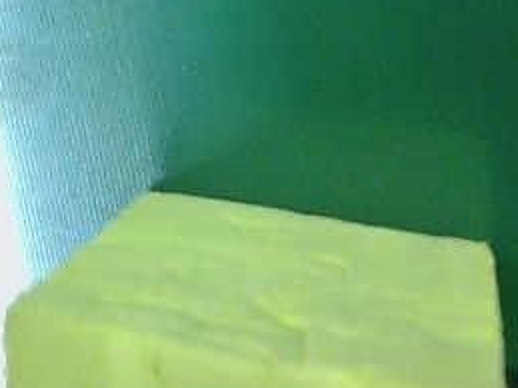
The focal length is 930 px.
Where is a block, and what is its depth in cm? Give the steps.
Position in the image: (281, 383)
Edge pixels: (6, 366), (504, 366)
Size in pixels = 504 - 6 = 498 px
True size ~ 6.4 cm
Distance = focal length * true size / size in pixels = 930 * 6.4 / 498 = 12.0 cm
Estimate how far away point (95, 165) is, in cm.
17.7
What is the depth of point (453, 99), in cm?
15.3
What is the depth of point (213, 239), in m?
0.152
